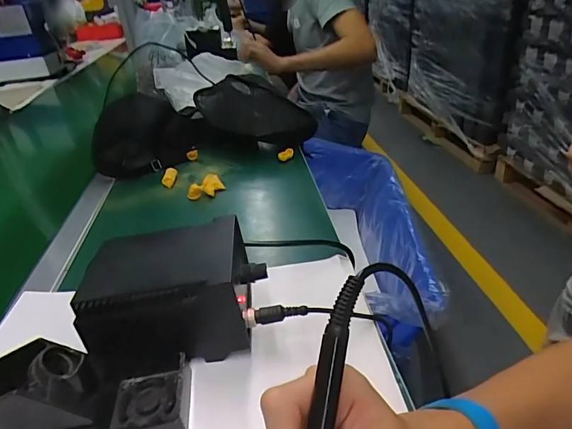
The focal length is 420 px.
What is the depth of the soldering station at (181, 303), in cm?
40.3
